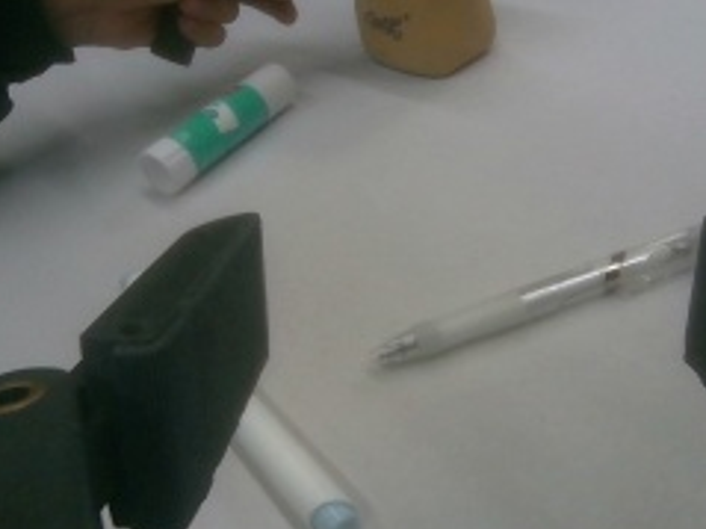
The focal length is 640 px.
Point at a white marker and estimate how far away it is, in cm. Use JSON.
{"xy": [270, 447], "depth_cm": 19.2}
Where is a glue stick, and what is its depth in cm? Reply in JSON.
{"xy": [217, 128], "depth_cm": 33.1}
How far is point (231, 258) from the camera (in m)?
0.08
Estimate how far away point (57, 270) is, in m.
0.28
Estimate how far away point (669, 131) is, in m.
0.30
